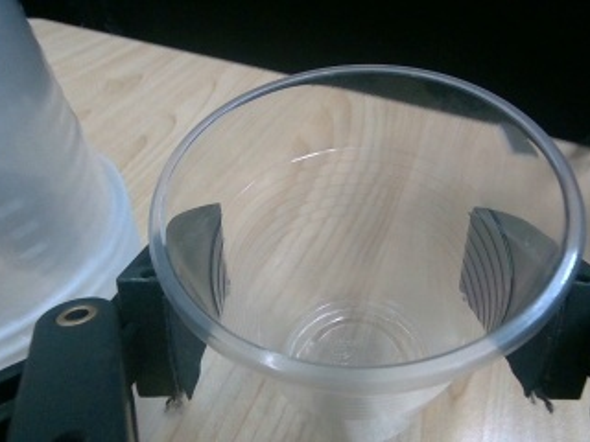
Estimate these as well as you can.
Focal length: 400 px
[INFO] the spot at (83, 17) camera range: 119.3 centimetres.
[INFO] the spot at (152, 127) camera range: 29.2 centimetres.
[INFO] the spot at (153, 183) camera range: 24.8 centimetres.
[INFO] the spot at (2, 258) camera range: 7.2 centimetres.
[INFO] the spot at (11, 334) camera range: 7.5 centimetres.
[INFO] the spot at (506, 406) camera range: 15.8 centimetres.
